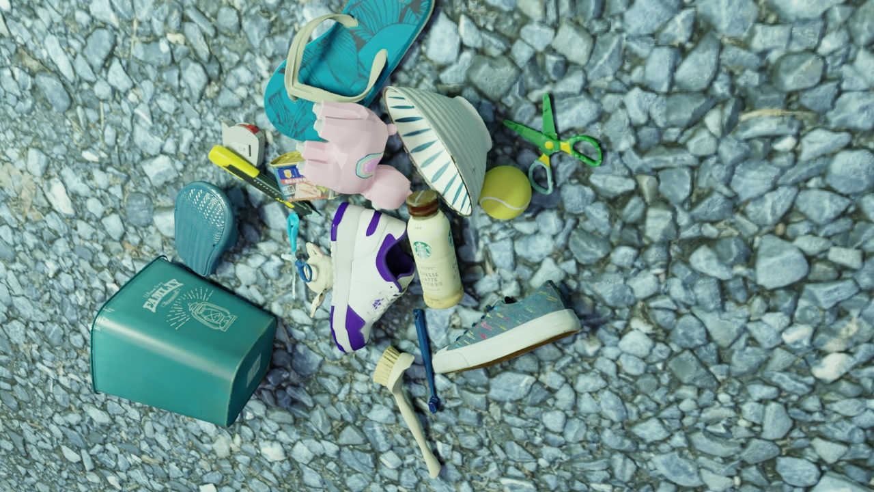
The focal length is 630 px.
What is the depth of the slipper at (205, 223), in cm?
95.9
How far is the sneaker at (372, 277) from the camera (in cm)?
88.6
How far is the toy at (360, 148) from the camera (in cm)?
77.8
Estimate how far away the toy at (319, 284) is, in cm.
91.6
